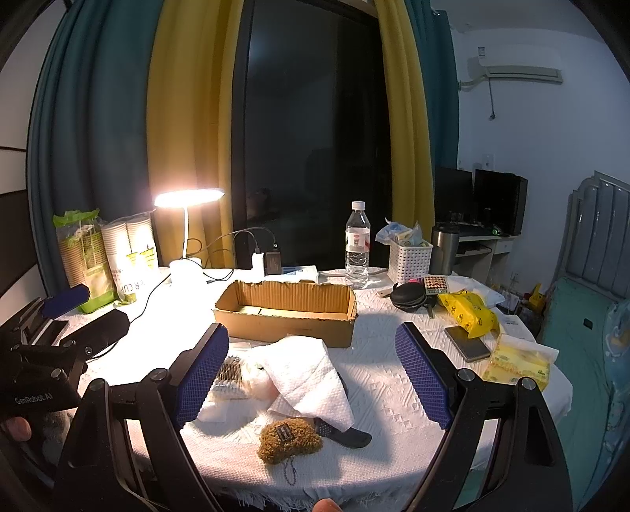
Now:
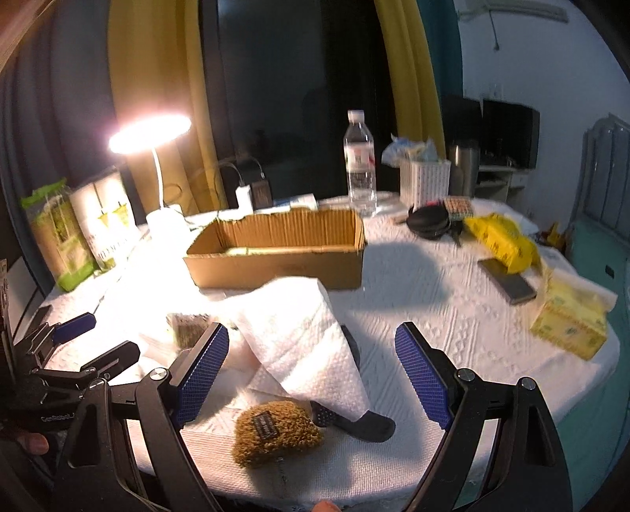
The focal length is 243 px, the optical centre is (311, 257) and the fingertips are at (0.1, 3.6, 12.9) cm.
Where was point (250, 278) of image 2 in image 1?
[269, 334]
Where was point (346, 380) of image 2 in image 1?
[339, 405]
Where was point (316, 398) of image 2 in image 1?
[319, 415]
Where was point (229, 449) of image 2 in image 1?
[253, 451]
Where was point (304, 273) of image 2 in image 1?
[311, 335]
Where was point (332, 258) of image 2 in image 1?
[331, 324]
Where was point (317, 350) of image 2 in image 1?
[319, 386]
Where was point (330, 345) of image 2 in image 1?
[329, 384]
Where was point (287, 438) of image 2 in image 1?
[300, 440]
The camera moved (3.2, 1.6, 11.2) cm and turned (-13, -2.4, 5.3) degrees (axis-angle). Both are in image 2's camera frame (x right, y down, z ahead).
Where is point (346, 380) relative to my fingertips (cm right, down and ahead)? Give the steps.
Match in image 1: (339, 405)
Lens distortion: too large to triangulate
Depth by eye ≈ 17.6 cm
Right of the camera ≈ 2.8 cm
Down from the camera ≈ 9.9 cm
Offset = (right, down, depth) − fingertips = (2.8, 9.9, 17.6) − (0.1, 3.6, 12.9) = (2.7, 6.3, 4.7) cm
Would closing now pinch that exact spot? no
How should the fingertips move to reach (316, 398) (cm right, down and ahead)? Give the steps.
Match in image 1: (319, 415)
Lens distortion: too large to triangulate
Depth by eye ≈ 16.7 cm
Right of the camera ≈ 0.4 cm
Down from the camera ≈ 11.0 cm
Offset = (right, down, depth) − fingertips = (0.4, 11.0, 16.7) − (0.1, 3.6, 12.9) = (0.3, 7.4, 3.8) cm
Would closing now pinch that exact spot? no
